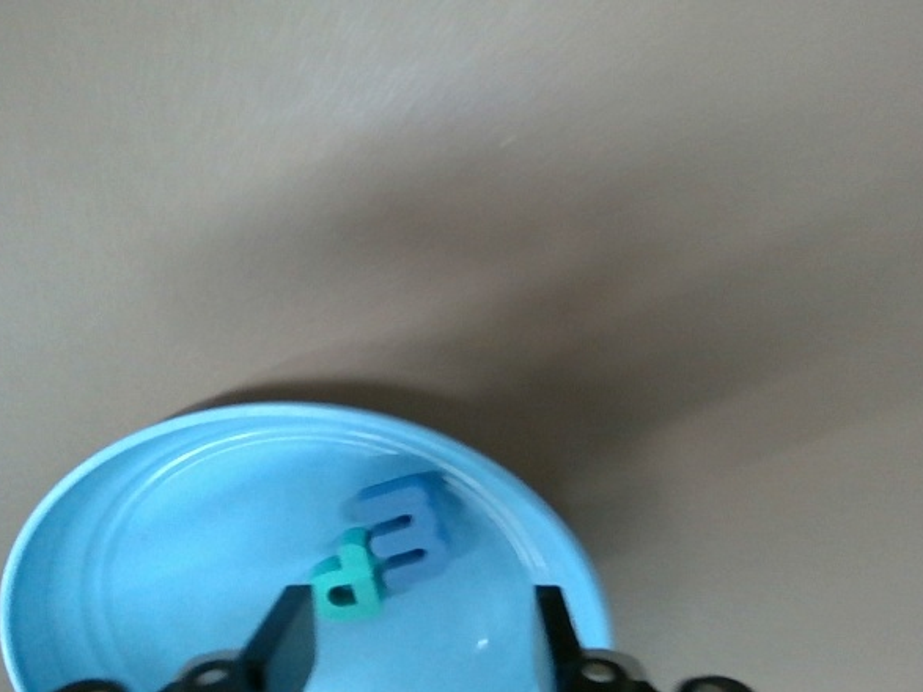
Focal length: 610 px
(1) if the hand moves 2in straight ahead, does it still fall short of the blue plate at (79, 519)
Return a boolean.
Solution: False
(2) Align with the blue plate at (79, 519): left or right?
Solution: Left
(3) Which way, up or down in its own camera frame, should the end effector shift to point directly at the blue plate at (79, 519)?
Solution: Up
